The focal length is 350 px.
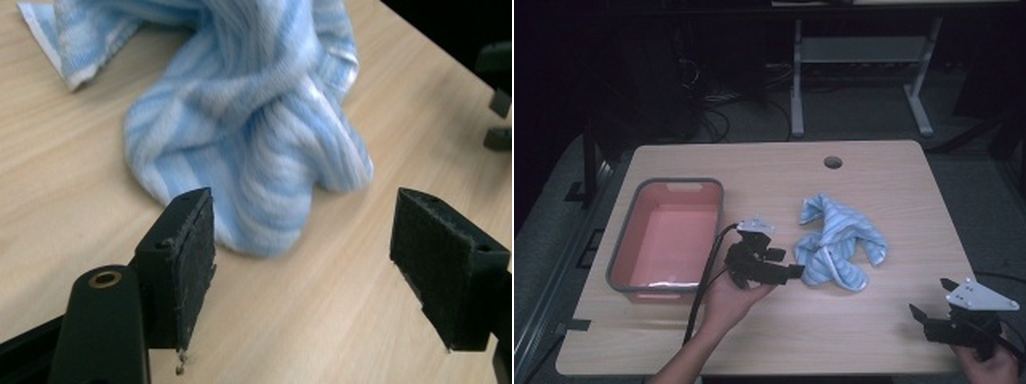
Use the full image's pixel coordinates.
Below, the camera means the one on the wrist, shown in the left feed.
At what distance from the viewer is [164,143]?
17.8cm

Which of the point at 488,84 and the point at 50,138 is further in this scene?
the point at 488,84

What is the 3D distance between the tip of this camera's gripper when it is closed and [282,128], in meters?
0.06

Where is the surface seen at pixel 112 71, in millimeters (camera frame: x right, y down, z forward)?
(-93, -79, 230)

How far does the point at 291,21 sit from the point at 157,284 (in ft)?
0.39

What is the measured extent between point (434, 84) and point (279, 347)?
0.31m

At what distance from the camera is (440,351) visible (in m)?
0.20

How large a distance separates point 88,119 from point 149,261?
0.17m

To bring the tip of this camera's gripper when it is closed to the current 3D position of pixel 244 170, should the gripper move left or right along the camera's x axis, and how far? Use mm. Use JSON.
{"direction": "left", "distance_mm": 21}

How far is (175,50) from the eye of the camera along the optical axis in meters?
0.26

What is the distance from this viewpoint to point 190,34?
269mm

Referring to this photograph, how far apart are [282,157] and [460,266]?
0.332ft

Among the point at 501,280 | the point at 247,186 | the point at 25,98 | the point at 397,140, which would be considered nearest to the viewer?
the point at 501,280

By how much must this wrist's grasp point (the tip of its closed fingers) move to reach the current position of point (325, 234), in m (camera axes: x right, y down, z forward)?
(0.028, 0.019, 0.102)

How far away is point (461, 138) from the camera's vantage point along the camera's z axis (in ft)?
1.03

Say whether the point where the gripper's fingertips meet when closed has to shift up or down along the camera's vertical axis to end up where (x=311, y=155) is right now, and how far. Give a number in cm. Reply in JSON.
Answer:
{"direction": "up", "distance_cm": 2.5}

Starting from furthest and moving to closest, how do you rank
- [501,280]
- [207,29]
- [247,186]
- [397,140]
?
1. [397,140]
2. [207,29]
3. [247,186]
4. [501,280]

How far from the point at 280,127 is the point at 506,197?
0.25 meters

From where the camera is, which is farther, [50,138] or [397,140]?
[397,140]

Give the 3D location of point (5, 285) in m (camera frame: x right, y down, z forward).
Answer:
(-0.108, 0.040, 0.154)

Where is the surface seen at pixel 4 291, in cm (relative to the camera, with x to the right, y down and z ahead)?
(-10.8, 4.3, 15.3)

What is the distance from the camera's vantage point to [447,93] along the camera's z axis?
34.5 cm

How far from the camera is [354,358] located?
7.13 inches

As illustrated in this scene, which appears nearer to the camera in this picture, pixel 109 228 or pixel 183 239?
pixel 183 239

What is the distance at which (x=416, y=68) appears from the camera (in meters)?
0.35

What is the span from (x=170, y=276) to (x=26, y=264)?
0.13 m

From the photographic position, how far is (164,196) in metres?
0.19
